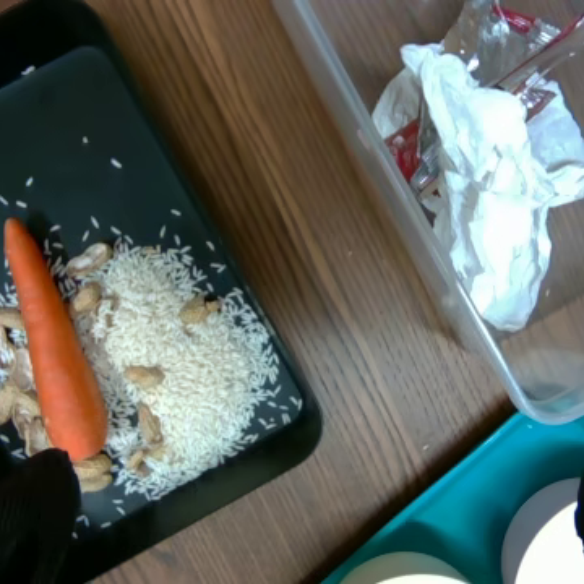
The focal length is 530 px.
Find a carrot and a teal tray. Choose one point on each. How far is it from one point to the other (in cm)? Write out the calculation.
Carrot: pixel (65, 382), depth ≈ 27.9 cm
Teal tray: pixel (451, 526), depth ≈ 32.8 cm
Gap across the image ≈ 23.8 cm
Depth gap = 32.8 - 27.9 = 4.9 cm
Distance = √(gap across the image² + depth gap²) = √(23.8² + 4.9²) = 24.3 cm
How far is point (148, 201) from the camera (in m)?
0.299
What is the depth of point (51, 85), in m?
0.292
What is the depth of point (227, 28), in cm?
29.9
